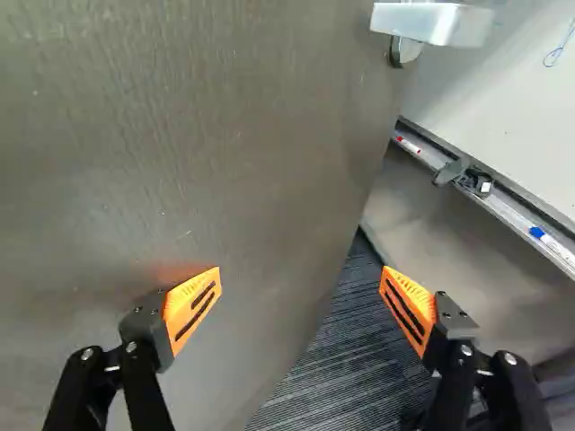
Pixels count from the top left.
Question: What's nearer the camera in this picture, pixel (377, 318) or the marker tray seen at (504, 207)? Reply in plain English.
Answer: Looks like the marker tray seen at (504, 207).

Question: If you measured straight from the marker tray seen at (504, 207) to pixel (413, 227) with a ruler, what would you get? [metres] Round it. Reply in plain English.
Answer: I'd say 0.51 metres.

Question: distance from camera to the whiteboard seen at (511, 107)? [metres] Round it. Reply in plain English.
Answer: 0.51 metres.

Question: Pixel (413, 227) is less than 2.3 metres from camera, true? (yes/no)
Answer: Yes.

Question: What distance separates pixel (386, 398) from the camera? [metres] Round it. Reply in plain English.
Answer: 0.78 metres.

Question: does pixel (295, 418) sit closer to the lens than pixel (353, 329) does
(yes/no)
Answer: Yes.

